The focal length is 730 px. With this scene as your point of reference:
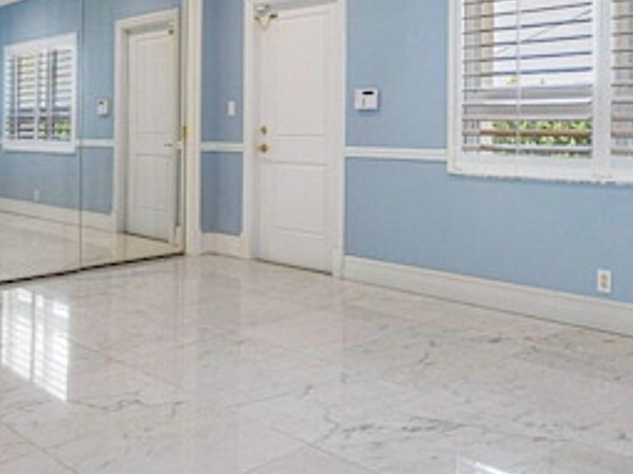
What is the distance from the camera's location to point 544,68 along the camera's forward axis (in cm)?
408

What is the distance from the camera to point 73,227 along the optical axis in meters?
6.10

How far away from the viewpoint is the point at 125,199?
21.0 ft

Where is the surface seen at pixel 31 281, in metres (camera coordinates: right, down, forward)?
(-2.07, 0.30, 5.63)

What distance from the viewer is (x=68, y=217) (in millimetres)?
6060

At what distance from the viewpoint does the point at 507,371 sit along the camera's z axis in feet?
11.3

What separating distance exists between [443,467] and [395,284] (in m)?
2.68

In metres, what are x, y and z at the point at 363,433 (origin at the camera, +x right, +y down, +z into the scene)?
(0.19, 0.72, 2.80)

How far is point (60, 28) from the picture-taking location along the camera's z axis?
5844mm

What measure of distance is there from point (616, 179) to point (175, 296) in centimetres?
294

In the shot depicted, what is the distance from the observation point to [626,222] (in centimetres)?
384

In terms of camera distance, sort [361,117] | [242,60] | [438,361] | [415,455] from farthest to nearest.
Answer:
1. [242,60]
2. [361,117]
3. [438,361]
4. [415,455]

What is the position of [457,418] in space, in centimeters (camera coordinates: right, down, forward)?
(57, 70, 292)

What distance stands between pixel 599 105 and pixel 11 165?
4.31m

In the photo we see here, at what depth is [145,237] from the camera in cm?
653

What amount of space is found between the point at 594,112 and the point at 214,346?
7.91 feet

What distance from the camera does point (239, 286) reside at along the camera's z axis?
5371mm

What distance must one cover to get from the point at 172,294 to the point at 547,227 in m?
2.55

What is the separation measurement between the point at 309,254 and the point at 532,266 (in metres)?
2.11

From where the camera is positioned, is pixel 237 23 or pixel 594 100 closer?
pixel 594 100

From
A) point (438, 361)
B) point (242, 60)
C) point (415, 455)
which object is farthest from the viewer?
point (242, 60)

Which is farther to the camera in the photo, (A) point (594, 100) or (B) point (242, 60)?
(B) point (242, 60)

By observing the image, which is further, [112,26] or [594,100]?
[112,26]
